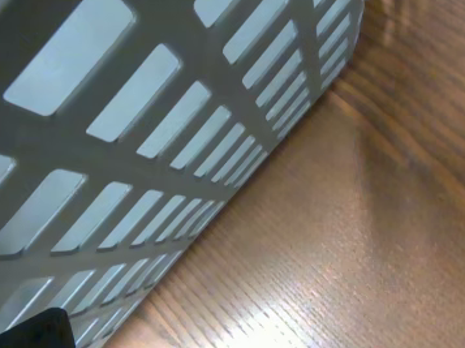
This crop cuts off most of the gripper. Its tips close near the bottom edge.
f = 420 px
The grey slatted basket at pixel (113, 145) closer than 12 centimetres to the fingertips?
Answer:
yes
